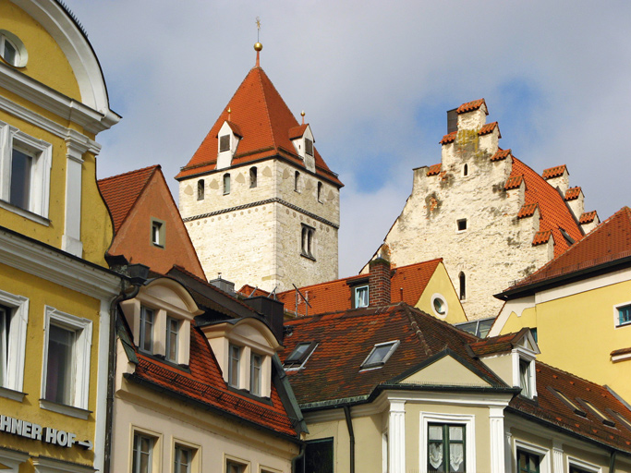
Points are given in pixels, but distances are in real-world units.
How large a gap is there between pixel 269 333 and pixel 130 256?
224 inches

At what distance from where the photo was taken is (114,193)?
94.5ft

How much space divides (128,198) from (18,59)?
9927 mm

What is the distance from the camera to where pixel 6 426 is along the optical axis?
55.8 ft

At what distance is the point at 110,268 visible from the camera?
64.9 ft

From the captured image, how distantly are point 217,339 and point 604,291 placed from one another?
16.4 metres

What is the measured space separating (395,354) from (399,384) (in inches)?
85.4

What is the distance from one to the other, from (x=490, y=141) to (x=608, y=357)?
2445 cm

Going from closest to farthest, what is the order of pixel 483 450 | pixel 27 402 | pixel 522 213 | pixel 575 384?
pixel 27 402 → pixel 483 450 → pixel 575 384 → pixel 522 213

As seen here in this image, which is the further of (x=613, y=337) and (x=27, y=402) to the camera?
(x=613, y=337)

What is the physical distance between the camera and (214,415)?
21.4 meters

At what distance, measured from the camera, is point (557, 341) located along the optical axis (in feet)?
121

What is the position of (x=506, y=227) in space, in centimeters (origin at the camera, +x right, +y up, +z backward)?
(800, 37, -5654)

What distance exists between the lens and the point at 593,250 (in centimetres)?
3757

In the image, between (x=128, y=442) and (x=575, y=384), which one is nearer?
(x=128, y=442)

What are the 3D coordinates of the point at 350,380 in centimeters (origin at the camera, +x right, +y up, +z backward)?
(66, -270, -2542)

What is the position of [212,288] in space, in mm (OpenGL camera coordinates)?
(-1977, -997, -25826)

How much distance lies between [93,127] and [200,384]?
446cm

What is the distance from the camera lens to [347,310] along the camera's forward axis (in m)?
29.6

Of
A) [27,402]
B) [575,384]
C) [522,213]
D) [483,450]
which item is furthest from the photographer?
[522,213]

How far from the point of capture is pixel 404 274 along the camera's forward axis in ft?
170

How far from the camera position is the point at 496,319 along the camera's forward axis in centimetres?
3979

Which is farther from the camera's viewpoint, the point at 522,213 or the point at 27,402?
the point at 522,213
